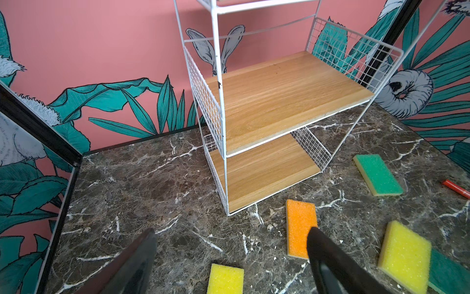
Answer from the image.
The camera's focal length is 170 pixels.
(1) If the orange sponge at x=301, y=212 is the target, is a leftward correction in the camera view the wrong move?
Solution: Yes
(2) If the screen darkens row by row starting at the top, which of the orange sponge at x=301, y=212 or the yellow sponge at x=226, y=278 goes dark first?
Solution: The orange sponge
(3) If a printer prints this photo starting from its bottom edge, which of the yellow sponge at x=226, y=278 or the orange sponge at x=301, y=212 gets printed first?
Solution: The yellow sponge
(4) A point one quarter of the way from the orange sponge at x=301, y=212 toward the yellow sponge at x=226, y=278 lies on which side of the orange sponge at x=301, y=212, left or right?
Solution: Left
